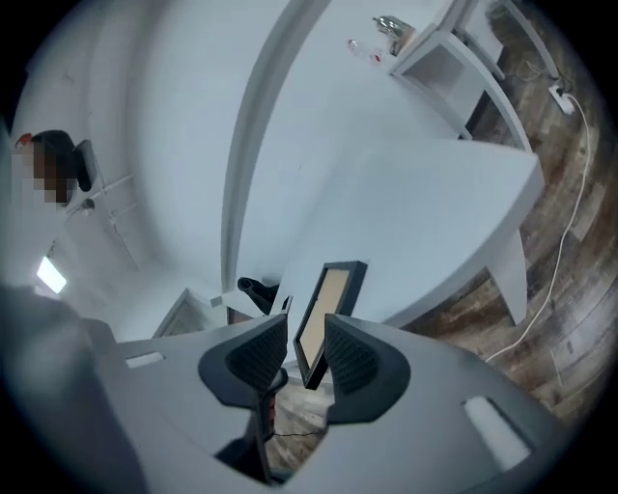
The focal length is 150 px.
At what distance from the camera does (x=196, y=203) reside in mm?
1158

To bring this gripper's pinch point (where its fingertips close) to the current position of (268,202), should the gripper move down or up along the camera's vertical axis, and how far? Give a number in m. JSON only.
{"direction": "up", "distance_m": 0.409}

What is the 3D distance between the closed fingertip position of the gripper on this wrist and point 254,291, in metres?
1.731

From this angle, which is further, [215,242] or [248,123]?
[215,242]

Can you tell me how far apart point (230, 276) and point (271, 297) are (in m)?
0.797

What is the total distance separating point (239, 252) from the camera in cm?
163.3

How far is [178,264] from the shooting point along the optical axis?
6.597ft

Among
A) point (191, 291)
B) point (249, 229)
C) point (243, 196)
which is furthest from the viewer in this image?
point (191, 291)

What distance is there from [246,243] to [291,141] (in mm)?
1107

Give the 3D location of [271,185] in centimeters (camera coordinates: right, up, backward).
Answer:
(-28.5, 46.2, -107.8)

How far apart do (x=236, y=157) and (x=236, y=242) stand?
3.030 ft

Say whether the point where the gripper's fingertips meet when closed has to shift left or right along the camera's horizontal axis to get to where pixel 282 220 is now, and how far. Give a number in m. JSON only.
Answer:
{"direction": "left", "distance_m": 0.220}

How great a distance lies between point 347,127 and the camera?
0.747 meters

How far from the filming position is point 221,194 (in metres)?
1.062

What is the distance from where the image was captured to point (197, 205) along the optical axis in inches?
46.08

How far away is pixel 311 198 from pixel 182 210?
138.4cm

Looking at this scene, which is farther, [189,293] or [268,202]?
[189,293]

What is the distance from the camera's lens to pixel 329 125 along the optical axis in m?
0.758

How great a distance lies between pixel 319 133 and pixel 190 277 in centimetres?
292.4

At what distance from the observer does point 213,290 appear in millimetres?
2323

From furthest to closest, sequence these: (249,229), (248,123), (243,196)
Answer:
(249,229) > (243,196) > (248,123)

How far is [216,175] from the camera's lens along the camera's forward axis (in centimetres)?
95.7

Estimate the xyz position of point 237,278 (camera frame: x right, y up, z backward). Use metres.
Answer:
(-1.060, -0.509, -2.014)

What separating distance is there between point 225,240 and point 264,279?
0.719 metres

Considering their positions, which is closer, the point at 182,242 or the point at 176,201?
the point at 176,201

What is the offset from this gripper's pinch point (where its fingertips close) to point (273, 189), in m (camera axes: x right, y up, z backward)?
(-0.265, 0.488, -0.989)

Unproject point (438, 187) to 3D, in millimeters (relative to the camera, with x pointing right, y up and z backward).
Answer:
(131, 57, -111)
